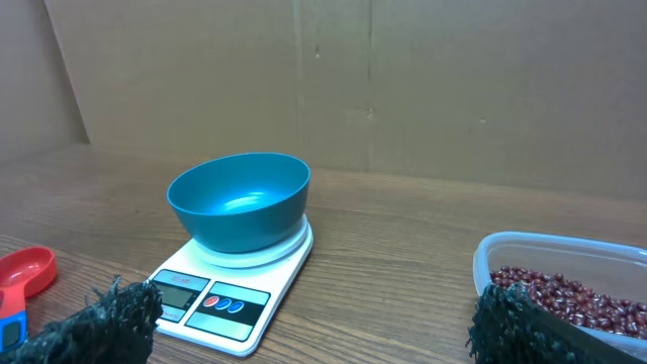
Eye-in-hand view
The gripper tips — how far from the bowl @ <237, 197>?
38.6 centimetres

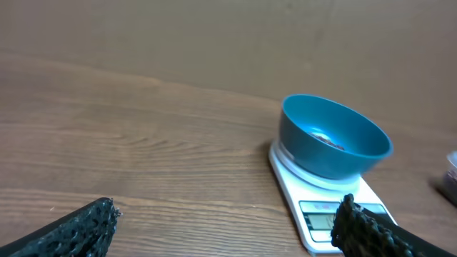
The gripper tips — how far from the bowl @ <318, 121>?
38.0 centimetres

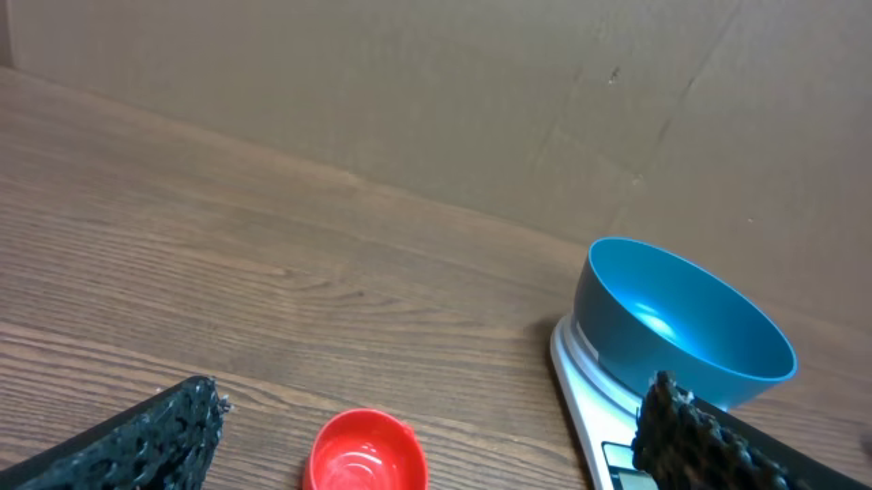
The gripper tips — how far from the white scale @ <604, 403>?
28.6 centimetres

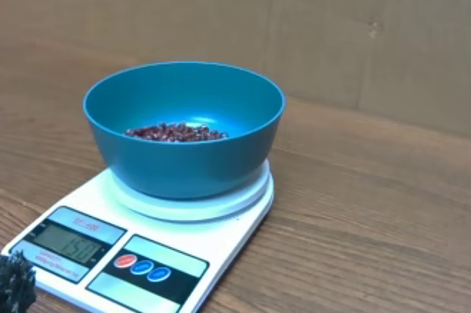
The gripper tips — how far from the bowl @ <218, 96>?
38.2 centimetres

